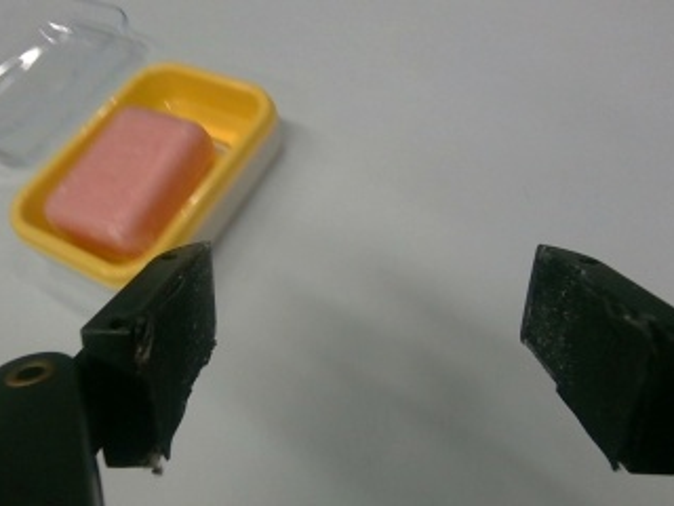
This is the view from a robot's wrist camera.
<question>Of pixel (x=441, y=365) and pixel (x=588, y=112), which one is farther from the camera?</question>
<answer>pixel (x=588, y=112)</answer>
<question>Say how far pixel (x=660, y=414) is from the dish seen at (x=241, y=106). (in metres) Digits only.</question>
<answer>0.236</answer>
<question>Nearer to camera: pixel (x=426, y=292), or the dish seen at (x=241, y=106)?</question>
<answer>pixel (x=426, y=292)</answer>
